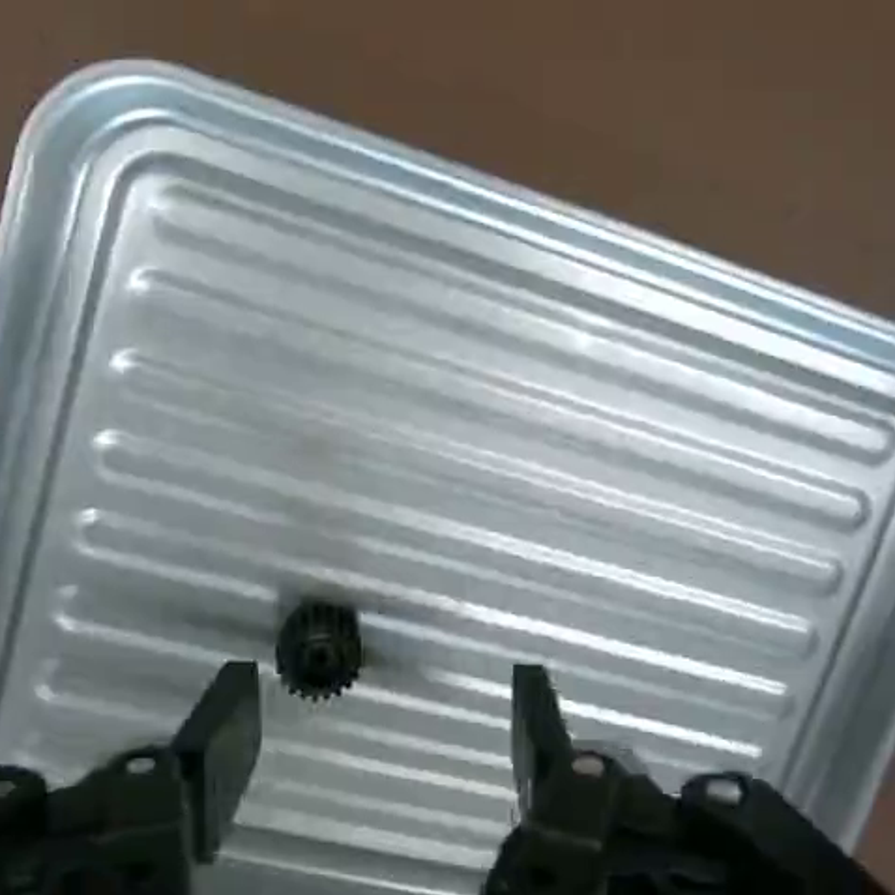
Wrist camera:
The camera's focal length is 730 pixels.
Input: Would the test x < width / 2 evaluate to true for the tray at column 293, row 354?
Output: yes
Input: From the viewpoint of someone looking out from the camera, is the tray at column 293, row 354 on their right or left?
Output: left
